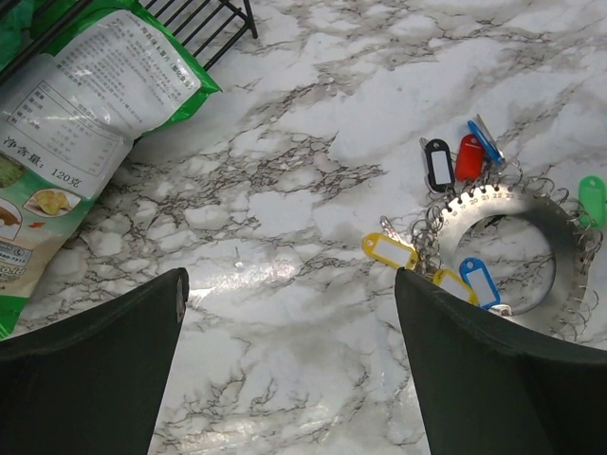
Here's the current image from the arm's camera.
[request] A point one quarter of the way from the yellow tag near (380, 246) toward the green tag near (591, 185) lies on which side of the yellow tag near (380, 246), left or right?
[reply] right
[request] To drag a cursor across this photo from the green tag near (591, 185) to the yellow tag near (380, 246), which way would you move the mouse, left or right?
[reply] left
